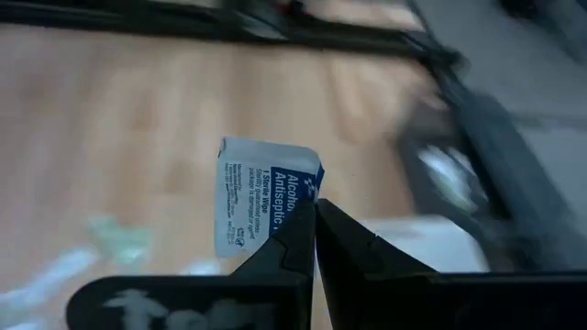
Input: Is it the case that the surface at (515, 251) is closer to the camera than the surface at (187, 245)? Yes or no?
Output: No
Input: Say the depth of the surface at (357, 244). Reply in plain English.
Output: The photo places the surface at (357, 244) at a depth of 7.1 centimetres.
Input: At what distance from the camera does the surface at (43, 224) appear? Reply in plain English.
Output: The surface at (43, 224) appears at a camera distance of 29.2 centimetres.
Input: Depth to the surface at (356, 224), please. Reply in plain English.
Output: As far as I can tell, the surface at (356, 224) is 8.4 centimetres from the camera.
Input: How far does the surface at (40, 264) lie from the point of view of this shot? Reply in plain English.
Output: The surface at (40, 264) sits 27.1 centimetres from the camera.
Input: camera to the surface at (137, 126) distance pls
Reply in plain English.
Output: The distance between the lens and the surface at (137, 126) is 37.5 centimetres.
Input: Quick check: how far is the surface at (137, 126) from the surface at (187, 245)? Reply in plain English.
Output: Measured in 3D, the distance from the surface at (137, 126) to the surface at (187, 245) is 17.1 centimetres.
